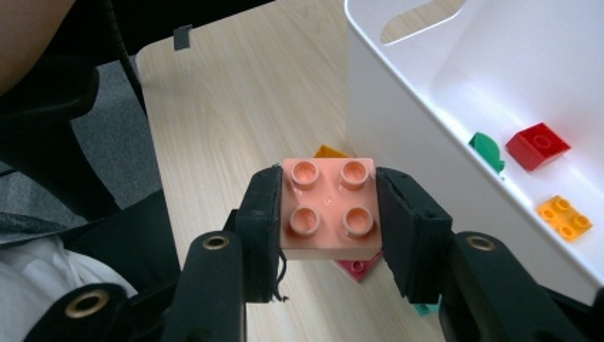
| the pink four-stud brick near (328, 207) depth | 100 millimetres. |
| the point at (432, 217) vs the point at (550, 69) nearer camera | The point at (432, 217). |
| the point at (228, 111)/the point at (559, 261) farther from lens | The point at (228, 111). |
